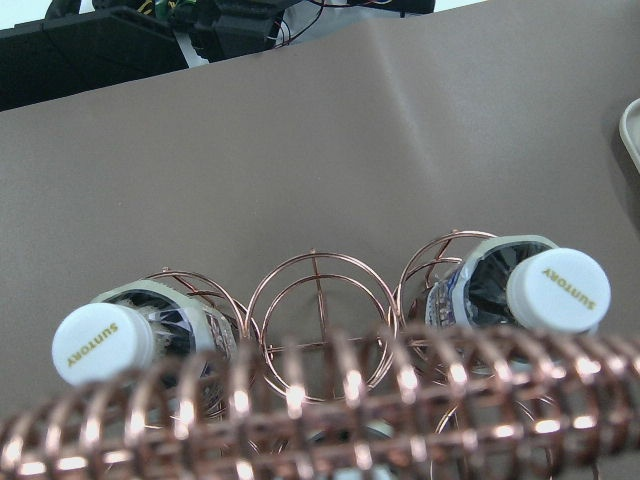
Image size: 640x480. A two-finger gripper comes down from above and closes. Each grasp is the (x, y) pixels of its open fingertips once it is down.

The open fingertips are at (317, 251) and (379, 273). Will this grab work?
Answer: No

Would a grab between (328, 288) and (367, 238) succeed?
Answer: Yes

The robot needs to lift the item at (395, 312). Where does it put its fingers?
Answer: [[351, 280], [368, 255]]

